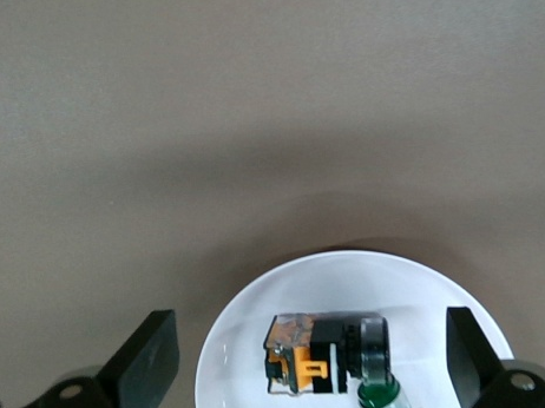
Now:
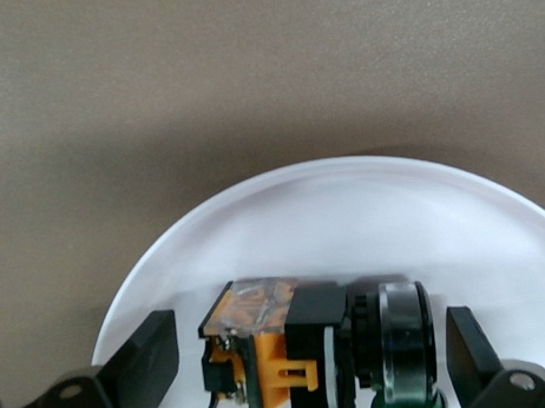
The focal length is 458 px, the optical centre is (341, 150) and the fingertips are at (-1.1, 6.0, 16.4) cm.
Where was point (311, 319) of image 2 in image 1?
[324, 339]
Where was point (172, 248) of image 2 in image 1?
[244, 296]
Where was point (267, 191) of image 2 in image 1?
[298, 264]
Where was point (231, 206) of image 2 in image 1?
[277, 273]
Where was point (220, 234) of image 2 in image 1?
[270, 287]
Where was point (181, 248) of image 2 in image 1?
[248, 296]
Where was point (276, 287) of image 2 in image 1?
[303, 319]
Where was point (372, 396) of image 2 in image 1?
[358, 384]
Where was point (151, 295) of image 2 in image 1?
[231, 323]
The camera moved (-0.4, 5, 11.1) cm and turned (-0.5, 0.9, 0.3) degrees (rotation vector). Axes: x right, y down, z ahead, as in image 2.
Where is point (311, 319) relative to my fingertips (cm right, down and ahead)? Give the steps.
In image 1: (324, 339)
Lens distortion: small, but the shift is too small to rely on once the turn is undone
Estimated depth ≈ 13.0 cm
Right of the camera = (x - centre x) * depth / focal length = (311 - 341) * 13.0 / 458 = -0.9 cm
Down from the camera = (y - centre y) * depth / focal length = (319 - 150) * 13.0 / 458 = 4.8 cm
From the fingertips = (right, down, depth) - fingertips = (-0.9, 4.8, 13.0) - (-1.1, 6.0, 16.4) = (0.2, -1.2, -3.4) cm
Between the fingers? maybe
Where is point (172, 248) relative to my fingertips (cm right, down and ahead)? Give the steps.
In image 1: (244, 296)
Lens distortion: small
Corrected for the turn = (244, 296) rotated by (0.5, -0.9, -0.3) degrees = (237, 293)
Parallax in x = 237 - 172 = 65 px
Pixels from centre = 237 - 341 = -104 px
Depth = (focal length * move right - pixels from centre * move ahead) / parallax = (458 * (-0.4) - (-104) * 11.1) / 65 = (-183.2 - (-1154.4)) / 65 = 971.2 / 65 = 14.9 cm
Right of the camera = (x - centre x) * depth / focal length = (172 - 341) * 14.9 / 458 = -5.5 cm
Down from the camera = (y - centre y) * depth / focal length = (248 - 150) * 14.9 / 458 = 3.2 cm
From the fingertips = (right, down, depth) - fingertips = (-5.5, 3.2, 14.9) - (-1.1, 6.0, 16.4) = (-4.4, -2.8, -1.5) cm
Between the fingers? no
